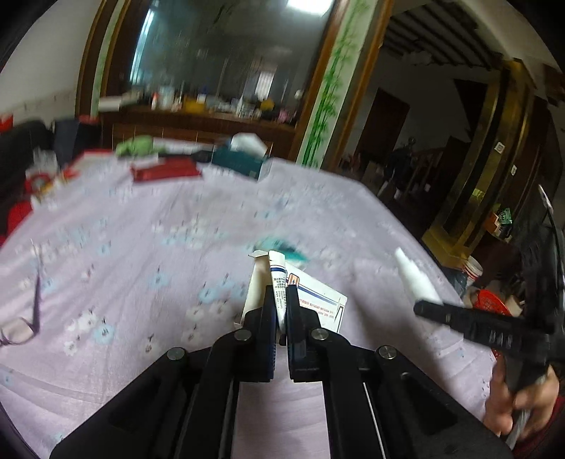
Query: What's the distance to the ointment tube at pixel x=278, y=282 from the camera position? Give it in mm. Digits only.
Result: 114
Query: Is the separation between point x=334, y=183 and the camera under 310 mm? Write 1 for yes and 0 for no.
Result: 0
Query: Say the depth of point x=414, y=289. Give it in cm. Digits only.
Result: 18
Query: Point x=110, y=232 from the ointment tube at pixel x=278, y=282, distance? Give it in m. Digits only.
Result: 0.29
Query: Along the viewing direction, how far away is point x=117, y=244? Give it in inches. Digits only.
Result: 9
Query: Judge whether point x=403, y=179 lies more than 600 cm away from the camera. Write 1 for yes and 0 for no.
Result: 0
